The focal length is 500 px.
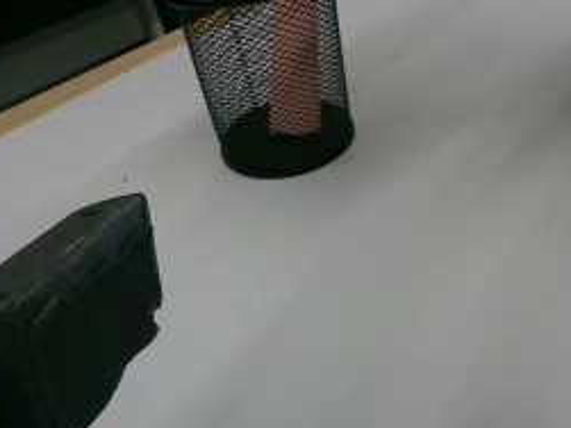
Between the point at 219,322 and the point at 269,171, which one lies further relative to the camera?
the point at 269,171

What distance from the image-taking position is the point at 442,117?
0.302m

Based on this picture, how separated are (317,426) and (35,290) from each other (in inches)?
4.65

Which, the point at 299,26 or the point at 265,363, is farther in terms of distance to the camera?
the point at 299,26

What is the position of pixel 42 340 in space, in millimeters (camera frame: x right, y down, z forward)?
(-32, 17, 70)

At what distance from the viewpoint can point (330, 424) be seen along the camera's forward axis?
16.1 centimetres

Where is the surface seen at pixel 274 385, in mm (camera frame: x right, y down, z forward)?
(-4, 62, 178)

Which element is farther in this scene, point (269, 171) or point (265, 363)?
point (269, 171)

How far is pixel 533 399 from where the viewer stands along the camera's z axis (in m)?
0.151

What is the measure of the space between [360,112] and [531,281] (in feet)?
0.564

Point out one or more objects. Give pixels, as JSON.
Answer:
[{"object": "black wire-mesh cup", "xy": [274, 71]}]

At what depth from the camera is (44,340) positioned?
0.071 meters

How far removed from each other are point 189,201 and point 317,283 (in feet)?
0.334

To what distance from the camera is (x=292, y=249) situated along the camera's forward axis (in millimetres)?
234

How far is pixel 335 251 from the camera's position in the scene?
0.743ft

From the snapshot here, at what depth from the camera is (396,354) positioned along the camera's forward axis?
17.7 centimetres

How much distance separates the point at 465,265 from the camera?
8.00 inches

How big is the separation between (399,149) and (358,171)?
0.101 ft
